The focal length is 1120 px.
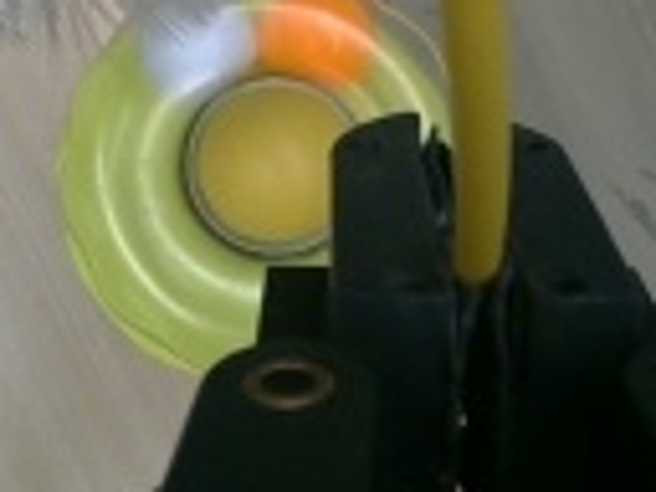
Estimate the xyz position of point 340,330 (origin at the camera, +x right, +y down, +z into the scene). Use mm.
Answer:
(1, 6, 84)

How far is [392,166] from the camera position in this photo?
111 mm

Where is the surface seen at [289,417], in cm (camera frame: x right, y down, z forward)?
(-0.2, 1.1, 7.3)

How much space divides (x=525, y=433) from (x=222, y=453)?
0.025 meters

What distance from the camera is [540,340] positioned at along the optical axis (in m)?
0.081

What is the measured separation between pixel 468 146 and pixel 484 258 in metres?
0.011

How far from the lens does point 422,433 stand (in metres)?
0.086

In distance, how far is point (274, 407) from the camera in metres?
0.074

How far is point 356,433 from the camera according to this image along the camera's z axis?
2.82 inches

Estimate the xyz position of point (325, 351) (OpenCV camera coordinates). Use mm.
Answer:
(0, 7, 80)

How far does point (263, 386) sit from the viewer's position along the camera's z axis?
0.077 m

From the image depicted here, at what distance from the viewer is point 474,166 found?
0.083 m

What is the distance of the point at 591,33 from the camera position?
23.5cm

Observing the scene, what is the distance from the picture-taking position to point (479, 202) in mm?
85
